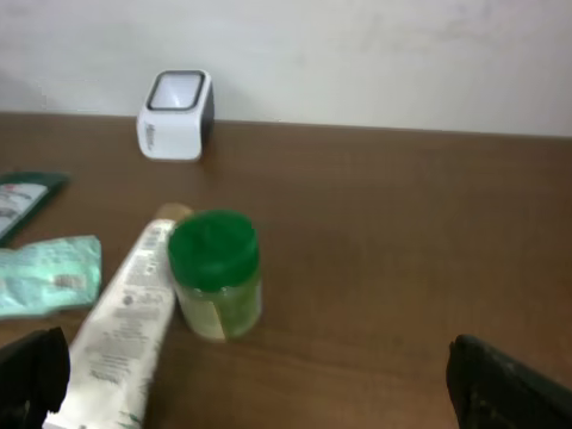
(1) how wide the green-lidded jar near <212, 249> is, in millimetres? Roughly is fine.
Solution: 60 millimeters
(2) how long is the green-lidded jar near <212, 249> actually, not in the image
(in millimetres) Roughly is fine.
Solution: 101 millimeters
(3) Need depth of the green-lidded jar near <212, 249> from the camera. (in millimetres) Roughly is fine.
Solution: 272 millimeters
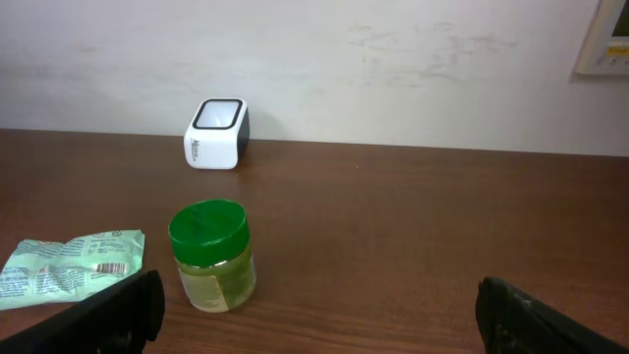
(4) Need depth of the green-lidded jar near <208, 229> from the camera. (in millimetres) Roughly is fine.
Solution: 261 millimeters
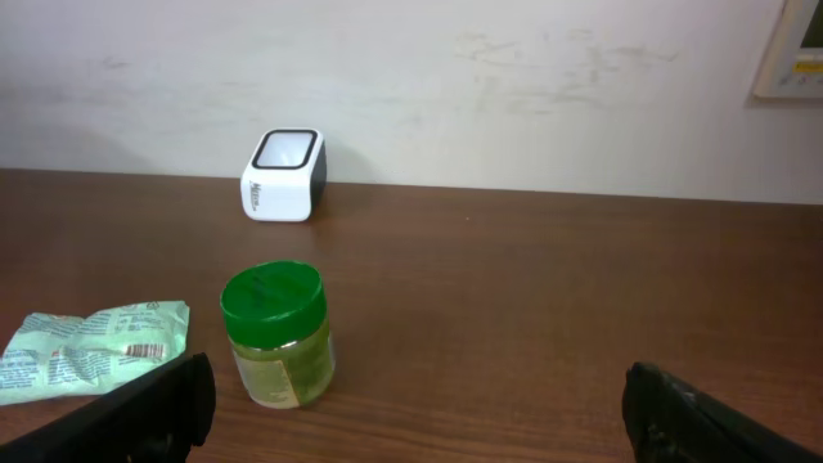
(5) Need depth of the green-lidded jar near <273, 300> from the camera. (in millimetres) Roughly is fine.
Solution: 261 millimeters
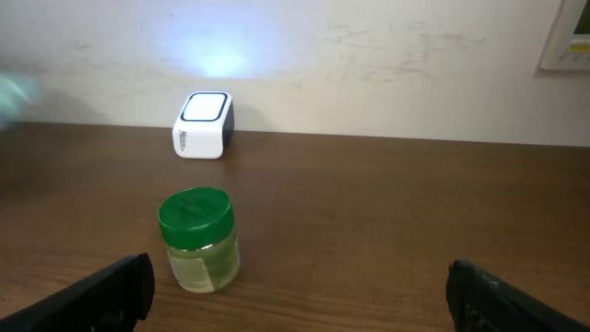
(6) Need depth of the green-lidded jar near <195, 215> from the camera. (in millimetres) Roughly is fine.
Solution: 262 millimeters
